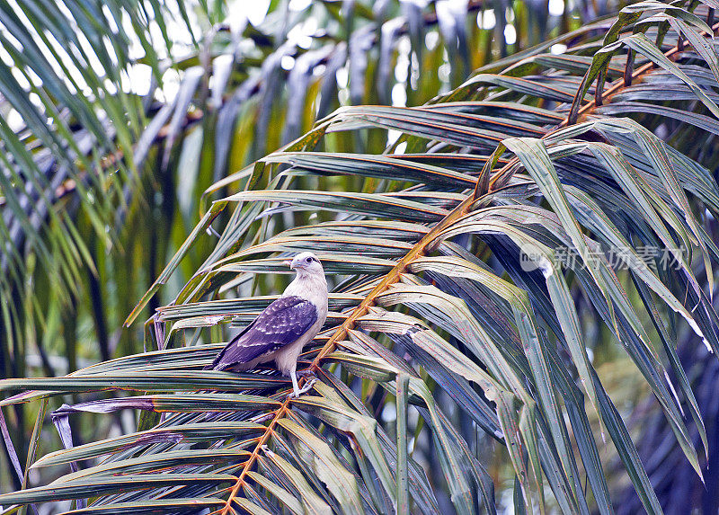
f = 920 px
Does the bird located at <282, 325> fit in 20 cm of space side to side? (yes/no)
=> yes
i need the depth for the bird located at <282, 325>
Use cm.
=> approx. 219.6 cm
